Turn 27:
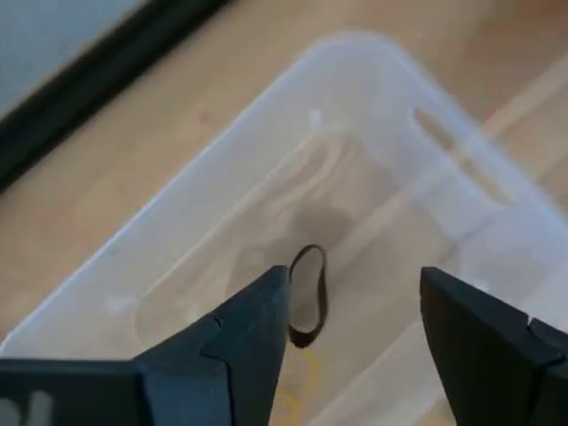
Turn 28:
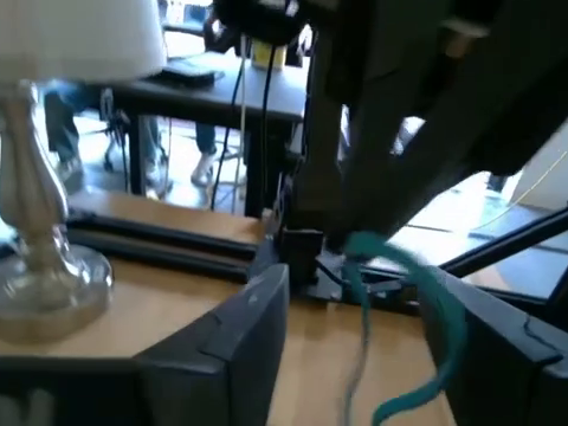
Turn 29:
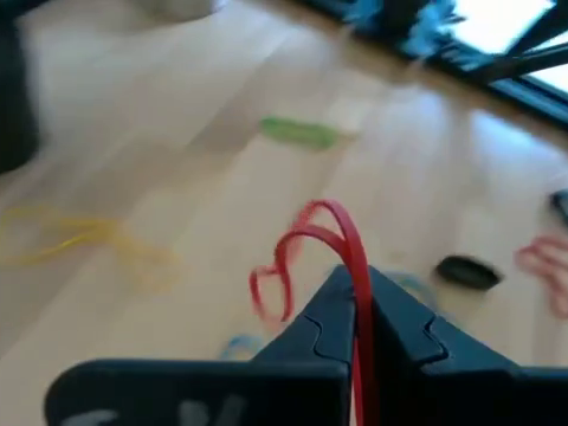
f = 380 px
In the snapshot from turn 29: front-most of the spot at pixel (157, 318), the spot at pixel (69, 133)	the spot at pixel (157, 318)
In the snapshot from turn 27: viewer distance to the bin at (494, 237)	0.213 meters
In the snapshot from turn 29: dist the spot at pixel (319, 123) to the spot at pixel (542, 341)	0.312 meters
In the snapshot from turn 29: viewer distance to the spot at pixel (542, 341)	0.337 meters
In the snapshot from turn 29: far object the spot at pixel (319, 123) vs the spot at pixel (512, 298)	the spot at pixel (319, 123)
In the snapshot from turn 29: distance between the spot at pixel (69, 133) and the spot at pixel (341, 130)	0.272 meters
